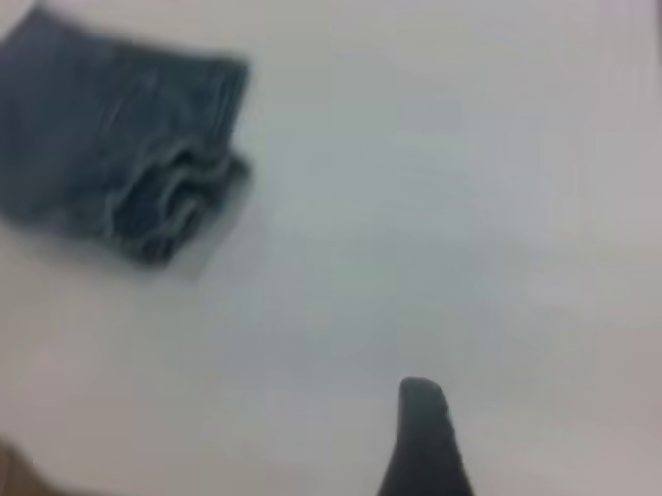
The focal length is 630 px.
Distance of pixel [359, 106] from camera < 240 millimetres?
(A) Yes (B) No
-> (B) No
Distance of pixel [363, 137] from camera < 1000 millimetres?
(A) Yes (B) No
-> (A) Yes
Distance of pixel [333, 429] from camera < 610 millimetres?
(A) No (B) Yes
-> (B) Yes
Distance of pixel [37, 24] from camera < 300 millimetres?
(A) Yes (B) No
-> (B) No
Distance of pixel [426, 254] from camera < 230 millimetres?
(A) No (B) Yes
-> (A) No
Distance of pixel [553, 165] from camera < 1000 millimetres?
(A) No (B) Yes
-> (B) Yes
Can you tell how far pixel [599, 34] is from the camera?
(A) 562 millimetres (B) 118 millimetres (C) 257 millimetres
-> (A) 562 millimetres
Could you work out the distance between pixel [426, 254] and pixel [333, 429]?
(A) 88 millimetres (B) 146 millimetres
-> (B) 146 millimetres
